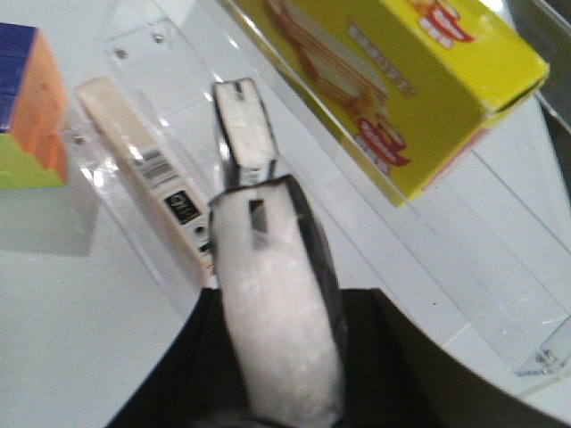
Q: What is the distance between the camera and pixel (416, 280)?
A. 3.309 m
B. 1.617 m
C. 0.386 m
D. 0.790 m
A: C
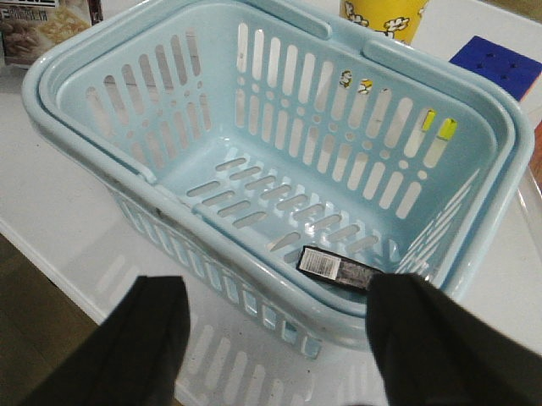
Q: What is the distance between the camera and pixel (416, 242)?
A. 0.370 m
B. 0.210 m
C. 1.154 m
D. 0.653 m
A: A
